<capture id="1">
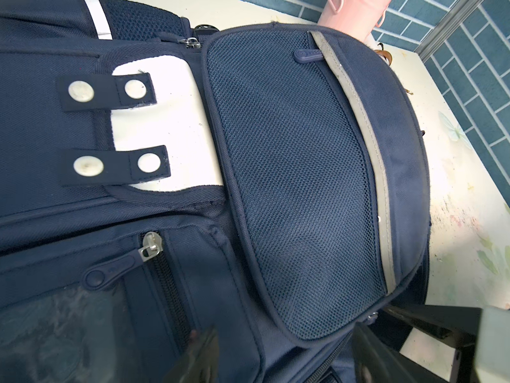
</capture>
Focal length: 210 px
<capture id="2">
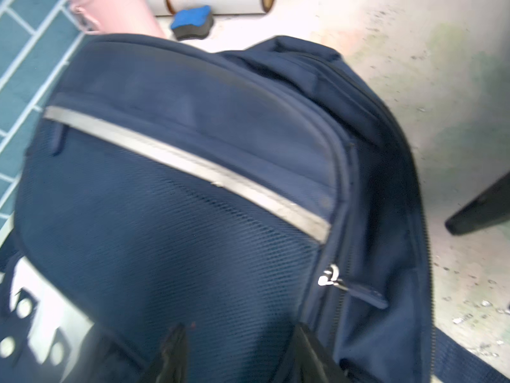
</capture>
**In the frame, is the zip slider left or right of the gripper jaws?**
Right.

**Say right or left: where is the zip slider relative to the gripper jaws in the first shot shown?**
Left.

